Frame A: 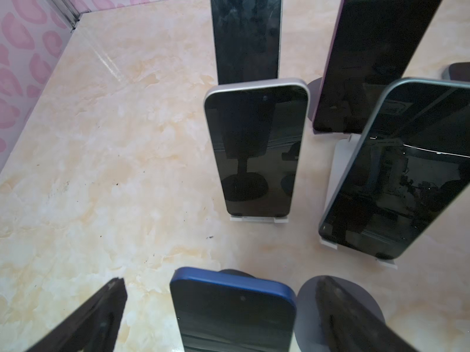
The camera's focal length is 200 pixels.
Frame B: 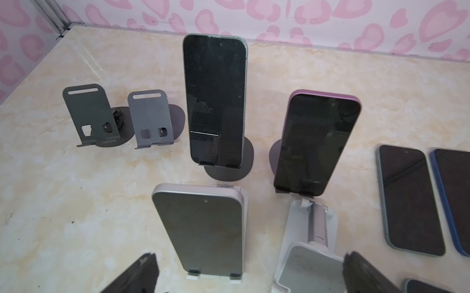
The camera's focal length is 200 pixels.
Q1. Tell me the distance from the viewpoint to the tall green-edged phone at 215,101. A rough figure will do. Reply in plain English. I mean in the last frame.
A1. 24 cm, roughly.

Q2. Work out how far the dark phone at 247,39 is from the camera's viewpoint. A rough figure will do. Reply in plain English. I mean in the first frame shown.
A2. Its depth is about 21 cm.

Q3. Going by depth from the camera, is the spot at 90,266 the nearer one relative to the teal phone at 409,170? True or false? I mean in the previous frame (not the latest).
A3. false

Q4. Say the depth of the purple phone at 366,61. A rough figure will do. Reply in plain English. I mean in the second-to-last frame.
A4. 20 cm.

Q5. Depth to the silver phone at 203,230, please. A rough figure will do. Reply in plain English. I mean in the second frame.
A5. It's roughly 18 cm from the lens.

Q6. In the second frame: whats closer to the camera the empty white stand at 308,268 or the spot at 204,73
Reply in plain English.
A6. The empty white stand at 308,268.

